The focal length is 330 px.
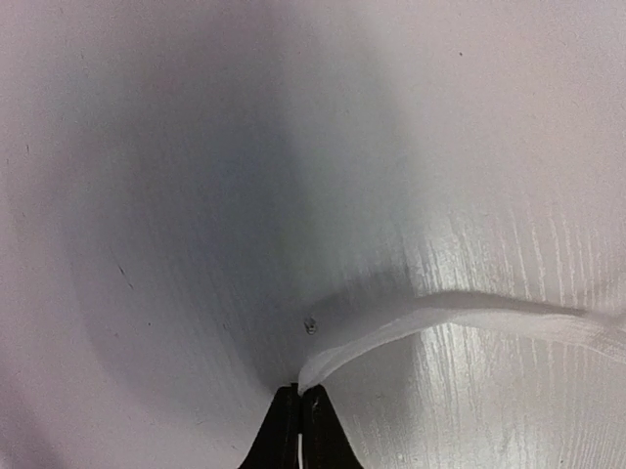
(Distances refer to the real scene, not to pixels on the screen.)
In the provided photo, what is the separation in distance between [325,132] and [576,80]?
7.9 centimetres

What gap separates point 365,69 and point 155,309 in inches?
3.70

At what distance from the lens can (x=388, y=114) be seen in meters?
0.079

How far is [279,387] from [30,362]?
12.8cm

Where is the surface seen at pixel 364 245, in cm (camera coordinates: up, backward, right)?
(-0.4, -8.5, 1.6)

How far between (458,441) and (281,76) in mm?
129

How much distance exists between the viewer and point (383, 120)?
0.080m

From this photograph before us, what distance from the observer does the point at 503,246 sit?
80mm

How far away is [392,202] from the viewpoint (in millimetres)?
83

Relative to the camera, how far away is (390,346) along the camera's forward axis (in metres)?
0.089

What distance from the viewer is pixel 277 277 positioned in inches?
3.53

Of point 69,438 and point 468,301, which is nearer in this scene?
point 468,301

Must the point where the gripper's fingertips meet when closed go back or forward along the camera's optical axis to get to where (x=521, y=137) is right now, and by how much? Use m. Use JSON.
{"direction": "back", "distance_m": 0.019}

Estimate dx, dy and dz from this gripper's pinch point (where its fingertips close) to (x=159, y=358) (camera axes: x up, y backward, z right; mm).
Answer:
(8, -6, -49)

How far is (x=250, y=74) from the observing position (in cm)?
8.2

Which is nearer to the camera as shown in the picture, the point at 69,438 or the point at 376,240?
the point at 376,240

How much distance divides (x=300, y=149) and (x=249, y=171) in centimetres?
1.5

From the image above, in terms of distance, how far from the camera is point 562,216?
0.076 m

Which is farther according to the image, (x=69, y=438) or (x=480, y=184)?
(x=69, y=438)

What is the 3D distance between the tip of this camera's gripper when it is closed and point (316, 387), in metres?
0.010

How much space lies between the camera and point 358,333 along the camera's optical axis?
0.293 feet

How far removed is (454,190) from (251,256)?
57mm

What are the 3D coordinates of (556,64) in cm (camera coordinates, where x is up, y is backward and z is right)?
(4.8, -7.0, 7.3)

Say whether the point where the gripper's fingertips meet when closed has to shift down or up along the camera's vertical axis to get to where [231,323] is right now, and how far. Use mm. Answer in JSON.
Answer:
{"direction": "up", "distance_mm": 24}

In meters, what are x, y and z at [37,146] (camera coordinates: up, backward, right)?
(0.031, -0.096, -0.101)
